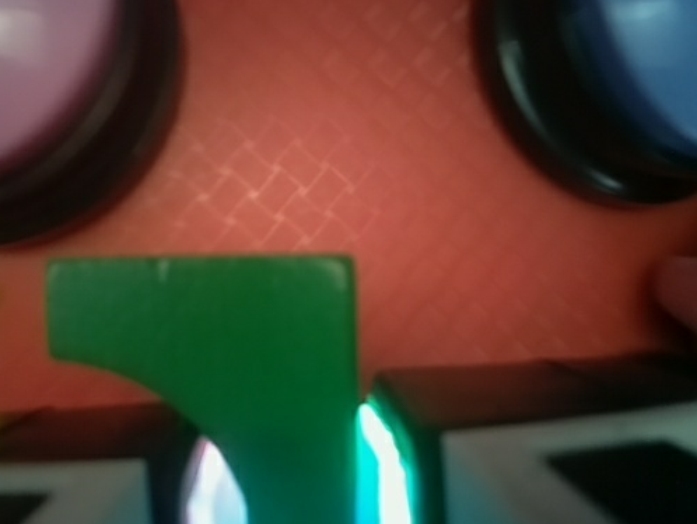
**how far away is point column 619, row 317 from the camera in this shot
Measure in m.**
~0.126 m

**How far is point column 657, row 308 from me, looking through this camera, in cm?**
~12.9 cm

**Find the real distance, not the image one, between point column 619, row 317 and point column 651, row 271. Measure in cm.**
~1.6 cm

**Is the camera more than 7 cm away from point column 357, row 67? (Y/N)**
Y

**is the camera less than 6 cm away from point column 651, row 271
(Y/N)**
N

